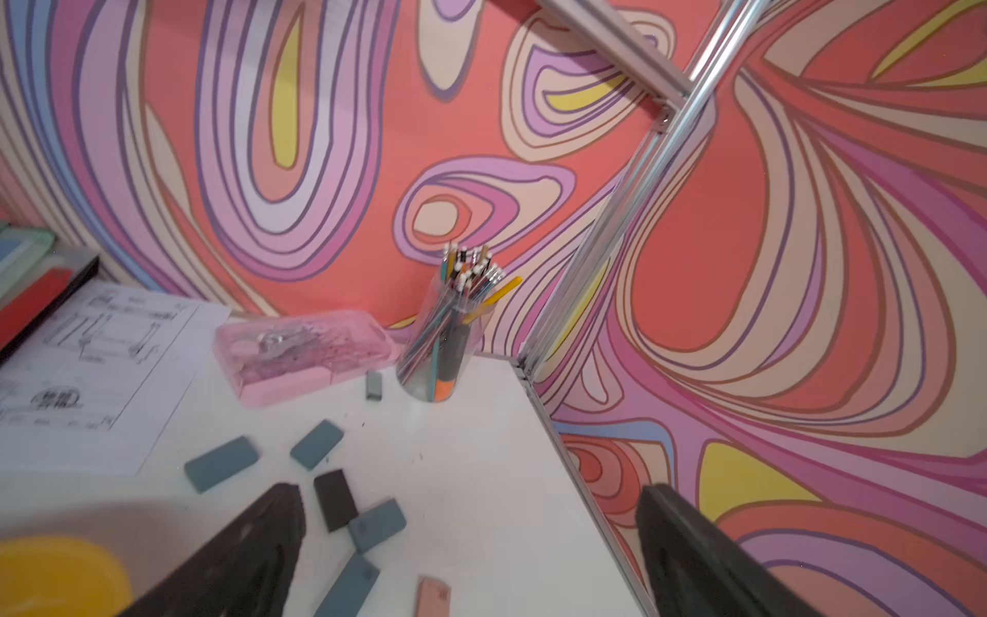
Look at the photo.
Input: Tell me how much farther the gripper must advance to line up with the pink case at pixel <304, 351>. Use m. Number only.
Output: 0.277
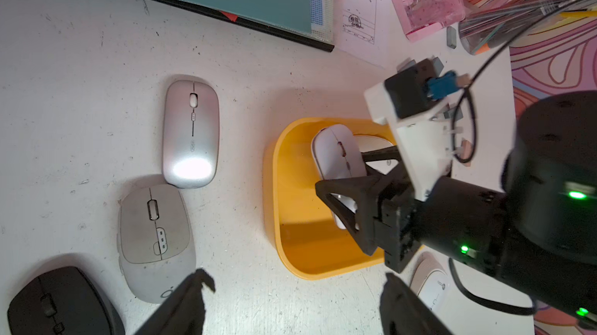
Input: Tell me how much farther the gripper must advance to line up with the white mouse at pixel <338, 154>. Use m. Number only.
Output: 0.181
